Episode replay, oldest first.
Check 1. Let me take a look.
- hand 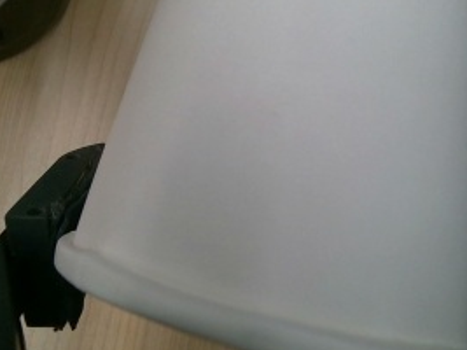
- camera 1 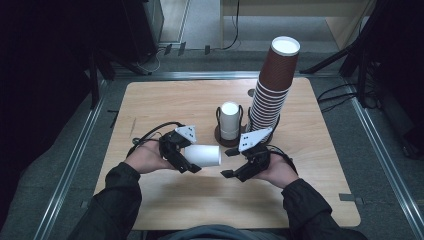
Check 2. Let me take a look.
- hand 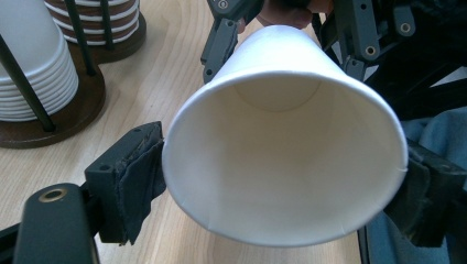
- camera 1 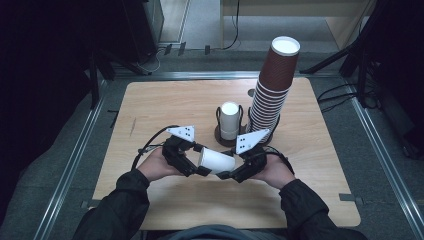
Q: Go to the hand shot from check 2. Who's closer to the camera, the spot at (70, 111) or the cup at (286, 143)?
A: The cup at (286, 143)
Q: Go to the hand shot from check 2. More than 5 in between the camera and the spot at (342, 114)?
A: No
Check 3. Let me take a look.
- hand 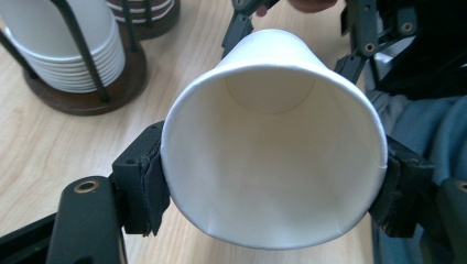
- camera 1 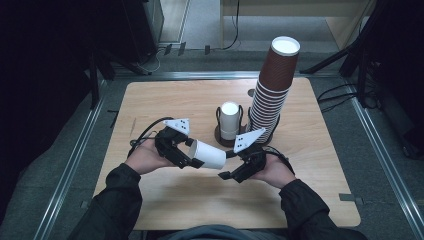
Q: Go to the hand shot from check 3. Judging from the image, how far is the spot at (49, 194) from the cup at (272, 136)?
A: 7.3 in
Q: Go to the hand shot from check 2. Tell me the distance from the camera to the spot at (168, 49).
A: 11.1 in
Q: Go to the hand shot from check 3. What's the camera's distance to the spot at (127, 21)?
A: 8.4 in
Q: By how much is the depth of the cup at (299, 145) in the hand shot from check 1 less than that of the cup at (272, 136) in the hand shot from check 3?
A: 2.5 in
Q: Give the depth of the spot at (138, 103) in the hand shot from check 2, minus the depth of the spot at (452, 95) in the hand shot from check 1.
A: 6.3 in
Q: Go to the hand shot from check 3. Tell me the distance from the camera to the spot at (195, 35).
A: 11.4 in
